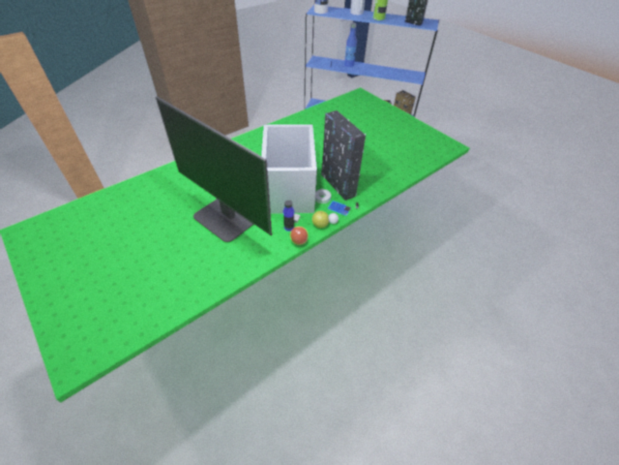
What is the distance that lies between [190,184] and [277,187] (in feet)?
1.474

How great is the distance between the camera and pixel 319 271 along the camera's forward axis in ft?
7.381

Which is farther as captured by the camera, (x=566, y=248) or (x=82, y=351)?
(x=566, y=248)

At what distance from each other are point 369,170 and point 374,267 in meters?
0.799

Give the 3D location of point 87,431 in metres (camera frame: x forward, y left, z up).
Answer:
(1.631, 0.996, -0.892)

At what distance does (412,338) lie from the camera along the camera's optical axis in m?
1.970

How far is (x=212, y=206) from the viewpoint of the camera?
1478 mm

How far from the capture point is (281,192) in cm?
139.2

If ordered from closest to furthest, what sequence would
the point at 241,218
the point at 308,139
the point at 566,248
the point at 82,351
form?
the point at 82,351, the point at 241,218, the point at 308,139, the point at 566,248

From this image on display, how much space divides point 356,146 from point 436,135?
0.755 metres

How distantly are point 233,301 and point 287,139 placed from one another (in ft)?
3.358

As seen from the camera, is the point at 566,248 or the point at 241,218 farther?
the point at 566,248

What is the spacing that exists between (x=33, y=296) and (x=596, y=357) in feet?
8.433

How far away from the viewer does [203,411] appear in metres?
1.700

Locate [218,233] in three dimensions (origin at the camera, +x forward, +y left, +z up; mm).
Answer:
(1381, 347, -6)

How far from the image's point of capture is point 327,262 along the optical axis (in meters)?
2.302

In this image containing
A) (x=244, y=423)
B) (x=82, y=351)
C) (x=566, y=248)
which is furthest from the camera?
(x=566, y=248)

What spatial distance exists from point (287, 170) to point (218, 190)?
0.875 ft

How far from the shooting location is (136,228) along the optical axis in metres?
1.403

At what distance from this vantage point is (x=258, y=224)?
4.175ft

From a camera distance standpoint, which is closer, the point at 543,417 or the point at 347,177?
the point at 347,177

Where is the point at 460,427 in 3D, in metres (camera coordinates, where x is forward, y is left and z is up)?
(1.681, -0.700, -0.901)

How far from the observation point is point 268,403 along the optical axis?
1.730 meters
